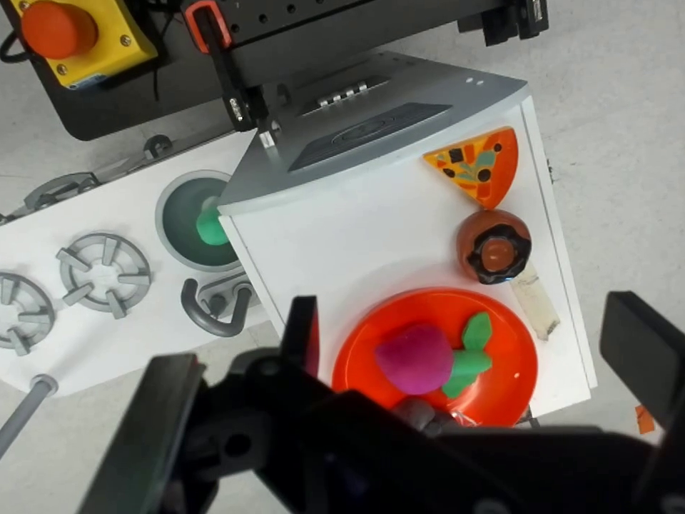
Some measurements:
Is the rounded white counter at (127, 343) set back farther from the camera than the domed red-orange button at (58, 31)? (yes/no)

Yes.

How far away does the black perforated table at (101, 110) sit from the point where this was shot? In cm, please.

48.2 centimeters.

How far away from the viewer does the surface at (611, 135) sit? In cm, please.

118.3 centimeters.

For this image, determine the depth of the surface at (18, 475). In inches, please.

60.0 inches.

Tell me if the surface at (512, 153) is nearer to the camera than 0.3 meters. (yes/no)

No.

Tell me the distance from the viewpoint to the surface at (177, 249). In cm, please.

80.8 centimeters.

